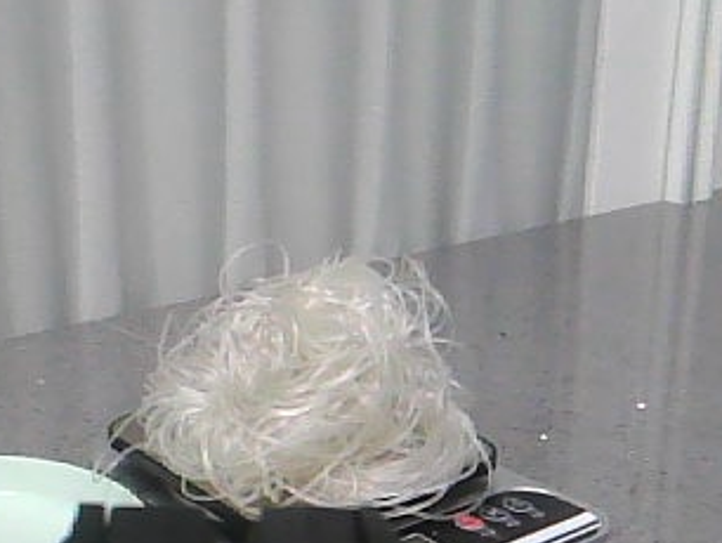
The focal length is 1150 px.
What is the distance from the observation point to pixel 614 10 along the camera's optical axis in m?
1.196

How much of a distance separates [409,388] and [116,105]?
1.434 ft

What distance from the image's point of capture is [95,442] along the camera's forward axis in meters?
0.612

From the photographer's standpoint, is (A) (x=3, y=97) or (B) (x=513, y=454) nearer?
(B) (x=513, y=454)

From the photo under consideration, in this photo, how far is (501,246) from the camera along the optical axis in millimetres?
1085

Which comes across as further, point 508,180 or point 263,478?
point 508,180

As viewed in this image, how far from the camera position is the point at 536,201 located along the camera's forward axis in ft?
3.883

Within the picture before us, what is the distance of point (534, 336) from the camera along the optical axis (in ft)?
2.682

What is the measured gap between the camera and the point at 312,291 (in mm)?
500

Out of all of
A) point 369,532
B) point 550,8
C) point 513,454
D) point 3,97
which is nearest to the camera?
point 369,532

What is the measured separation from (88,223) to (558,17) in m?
0.542

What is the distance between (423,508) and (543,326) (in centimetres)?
36.7

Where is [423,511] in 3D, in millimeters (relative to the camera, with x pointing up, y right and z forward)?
(-101, 26, 490)

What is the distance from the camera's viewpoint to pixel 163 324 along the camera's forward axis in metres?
0.836

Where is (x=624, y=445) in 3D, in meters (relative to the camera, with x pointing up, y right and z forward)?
(-0.092, 0.137, 0.626)

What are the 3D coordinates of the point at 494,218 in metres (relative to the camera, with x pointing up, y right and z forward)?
(0.051, 0.128, 1.146)

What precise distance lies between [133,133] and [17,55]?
0.103 m

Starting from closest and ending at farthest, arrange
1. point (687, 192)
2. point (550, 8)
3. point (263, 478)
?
1. point (263, 478)
2. point (550, 8)
3. point (687, 192)

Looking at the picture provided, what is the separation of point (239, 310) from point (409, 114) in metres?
0.563

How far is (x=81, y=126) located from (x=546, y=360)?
35.6 centimetres

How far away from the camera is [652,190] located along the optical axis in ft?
4.261

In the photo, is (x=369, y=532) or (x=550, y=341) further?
(x=550, y=341)

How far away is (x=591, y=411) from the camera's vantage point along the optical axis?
67.6 cm
